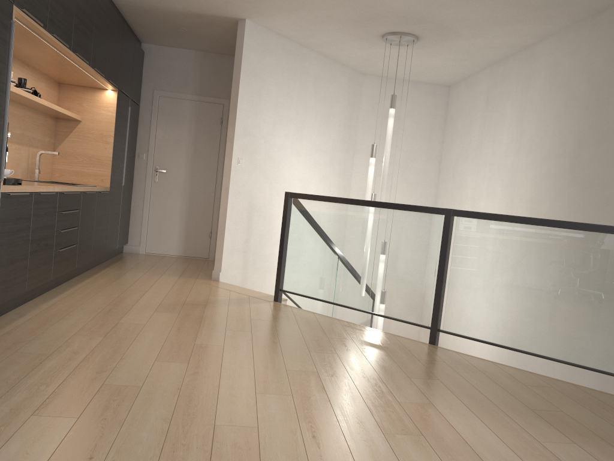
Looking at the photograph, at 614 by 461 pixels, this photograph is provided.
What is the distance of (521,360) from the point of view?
4.89m

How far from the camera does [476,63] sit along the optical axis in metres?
6.11

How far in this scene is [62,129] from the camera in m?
5.61

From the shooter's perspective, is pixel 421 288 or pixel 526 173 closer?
pixel 421 288

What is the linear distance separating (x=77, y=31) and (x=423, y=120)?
4.64 metres

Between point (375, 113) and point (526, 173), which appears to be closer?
point (526, 173)

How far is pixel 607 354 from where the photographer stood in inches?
127

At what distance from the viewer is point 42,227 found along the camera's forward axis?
388cm

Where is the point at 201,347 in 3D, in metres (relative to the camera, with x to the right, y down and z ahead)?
(-0.64, 0.71, 3.23)

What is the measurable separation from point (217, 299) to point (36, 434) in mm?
2724

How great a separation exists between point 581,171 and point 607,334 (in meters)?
1.59

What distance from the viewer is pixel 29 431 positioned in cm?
197

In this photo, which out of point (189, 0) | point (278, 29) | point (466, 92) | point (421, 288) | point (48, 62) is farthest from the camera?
point (466, 92)

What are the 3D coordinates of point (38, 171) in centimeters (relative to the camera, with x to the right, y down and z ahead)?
(-252, -55, 499)

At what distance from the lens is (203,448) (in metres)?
1.99

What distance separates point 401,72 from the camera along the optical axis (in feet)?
22.6

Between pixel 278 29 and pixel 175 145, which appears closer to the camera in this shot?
pixel 278 29

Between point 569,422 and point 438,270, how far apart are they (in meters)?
1.43

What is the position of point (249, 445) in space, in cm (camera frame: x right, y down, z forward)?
(-22, 83, 205)

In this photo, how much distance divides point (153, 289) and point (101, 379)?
2294 millimetres

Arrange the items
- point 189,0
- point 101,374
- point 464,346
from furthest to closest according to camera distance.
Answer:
point 464,346
point 189,0
point 101,374

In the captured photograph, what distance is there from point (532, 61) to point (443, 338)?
11.1ft

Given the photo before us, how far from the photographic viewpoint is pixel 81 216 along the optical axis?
481 cm
